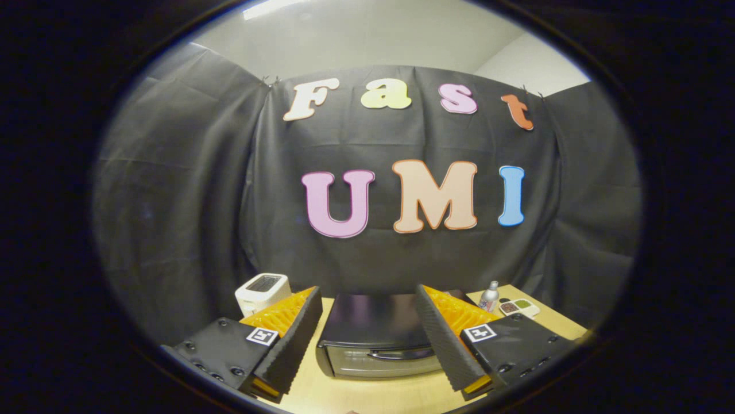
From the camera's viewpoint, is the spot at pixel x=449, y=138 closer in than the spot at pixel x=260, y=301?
No
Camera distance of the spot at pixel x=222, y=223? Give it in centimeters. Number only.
62.0
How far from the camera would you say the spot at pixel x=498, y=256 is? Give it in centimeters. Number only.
68.2
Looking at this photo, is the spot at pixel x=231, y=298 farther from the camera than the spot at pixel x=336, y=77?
No
